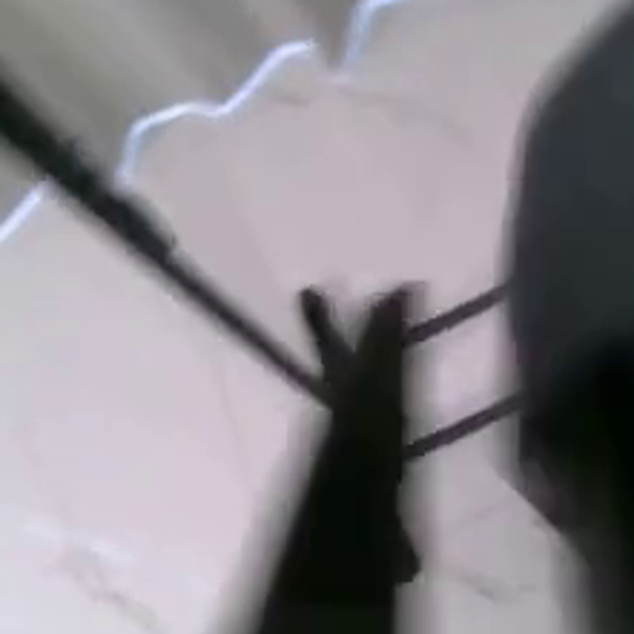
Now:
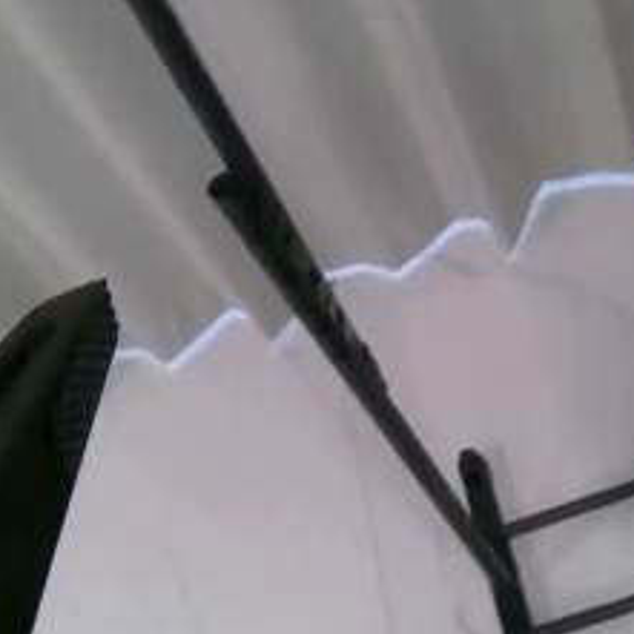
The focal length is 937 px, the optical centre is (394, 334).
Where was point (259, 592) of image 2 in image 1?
[114, 456]
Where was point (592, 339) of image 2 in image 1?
[424, 160]
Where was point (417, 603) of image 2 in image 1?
[270, 447]
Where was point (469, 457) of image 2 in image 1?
[307, 296]
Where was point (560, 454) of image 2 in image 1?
[399, 282]
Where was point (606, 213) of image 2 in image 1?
[432, 23]
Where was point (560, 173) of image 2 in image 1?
out of view
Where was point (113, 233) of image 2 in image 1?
out of view
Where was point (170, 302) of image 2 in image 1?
out of view
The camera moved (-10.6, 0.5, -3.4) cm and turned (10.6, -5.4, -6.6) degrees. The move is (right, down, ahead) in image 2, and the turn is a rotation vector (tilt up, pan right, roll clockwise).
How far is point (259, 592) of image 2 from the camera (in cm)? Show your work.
In image 1: (114, 456)
Lens distortion: small
Without the rotation = (114, 456) rotated by (-10.6, 5.4, 6.6) degrees = (177, 604)
Shift in x = 177 - 259 = -82 px
Pixels from centre = 177 - 394 = -217 px
Depth = (focal length * move right - pixels from centre * move ahead) / shift = (937 * (-10.6) - (-217) * (-3.4)) / (-82) = (-9932.2 - 737.8) / (-82) = -10670 / (-82) = 130.1 cm
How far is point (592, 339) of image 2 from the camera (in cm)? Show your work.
In image 1: (424, 160)
Lens distortion: small
Without the rotation = (424, 160) rotated by (-10.6, 5.4, 6.6) degrees = (522, 344)
Shift in x = 522 - 592 = -70 px
Pixels from centre = 522 - 394 = 128 px
Depth = (focal length * move right - pixels from centre * move ahead) / shift = (937 * (-10.6) - 128 * (-3.4)) / (-70) = (-9932.2 - (-435.2)) / (-70) = -9497 / (-70) = 135.7 cm
